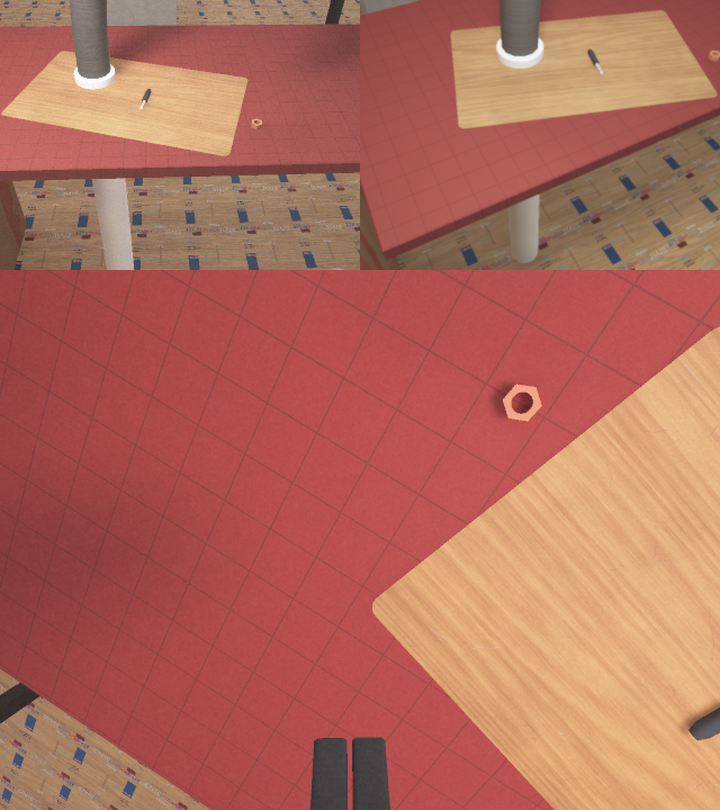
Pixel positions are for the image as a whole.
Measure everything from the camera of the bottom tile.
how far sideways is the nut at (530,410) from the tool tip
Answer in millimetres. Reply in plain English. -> Best guess: 106 mm to the right.
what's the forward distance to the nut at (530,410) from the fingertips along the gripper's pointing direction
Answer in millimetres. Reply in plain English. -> Close to 213 mm.
